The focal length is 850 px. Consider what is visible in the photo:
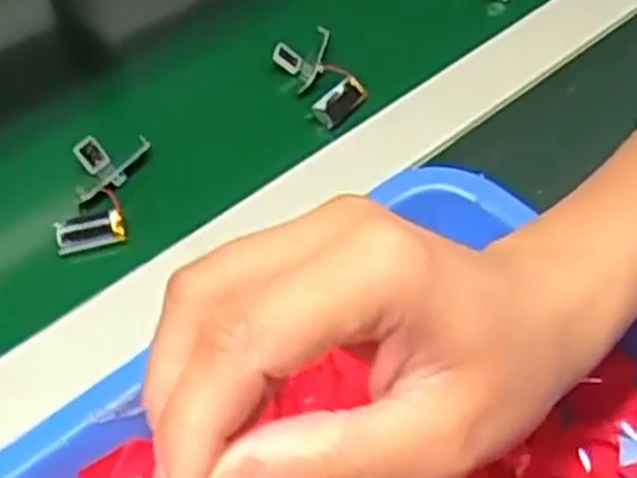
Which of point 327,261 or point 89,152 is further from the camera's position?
point 89,152

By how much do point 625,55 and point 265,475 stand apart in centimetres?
37.4

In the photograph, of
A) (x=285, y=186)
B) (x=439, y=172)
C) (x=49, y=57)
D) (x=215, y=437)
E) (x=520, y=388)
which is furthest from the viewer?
(x=49, y=57)

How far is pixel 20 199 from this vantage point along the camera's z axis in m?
1.355

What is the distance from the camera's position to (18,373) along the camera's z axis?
0.370 m

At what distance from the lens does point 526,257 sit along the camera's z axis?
0.249 meters

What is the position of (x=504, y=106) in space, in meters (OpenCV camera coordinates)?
(0.098, -0.070, 0.444)

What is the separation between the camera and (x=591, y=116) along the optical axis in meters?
0.444

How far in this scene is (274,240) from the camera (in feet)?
0.665

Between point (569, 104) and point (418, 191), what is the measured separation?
0.130 metres

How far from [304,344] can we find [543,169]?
271 millimetres

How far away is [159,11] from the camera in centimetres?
169.6

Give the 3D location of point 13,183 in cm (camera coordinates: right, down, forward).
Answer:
(-46.8, -8.6, 132.3)

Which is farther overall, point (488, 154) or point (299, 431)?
point (488, 154)

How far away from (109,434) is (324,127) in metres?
0.208

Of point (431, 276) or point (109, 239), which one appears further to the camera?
point (109, 239)

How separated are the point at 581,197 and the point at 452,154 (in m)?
0.132

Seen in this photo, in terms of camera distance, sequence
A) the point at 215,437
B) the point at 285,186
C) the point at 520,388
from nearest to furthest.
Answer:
the point at 215,437, the point at 520,388, the point at 285,186

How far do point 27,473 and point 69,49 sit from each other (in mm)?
1036

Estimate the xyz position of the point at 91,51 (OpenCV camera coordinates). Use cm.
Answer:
(-33.9, -28.1, 127.9)

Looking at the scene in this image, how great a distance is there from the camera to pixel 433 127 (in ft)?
1.424

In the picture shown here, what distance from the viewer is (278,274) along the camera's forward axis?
0.194m

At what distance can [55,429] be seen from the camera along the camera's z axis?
0.315 m
